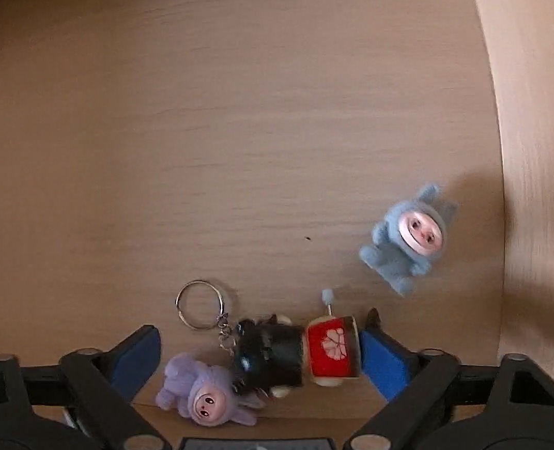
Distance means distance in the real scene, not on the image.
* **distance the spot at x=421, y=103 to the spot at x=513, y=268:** 8.9 cm
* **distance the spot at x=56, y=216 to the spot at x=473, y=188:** 21.9 cm
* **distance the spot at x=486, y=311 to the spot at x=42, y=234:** 24.1 cm
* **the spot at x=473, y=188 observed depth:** 16.6 cm
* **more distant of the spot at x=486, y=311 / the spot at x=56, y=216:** the spot at x=56, y=216
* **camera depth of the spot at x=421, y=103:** 17.1 cm
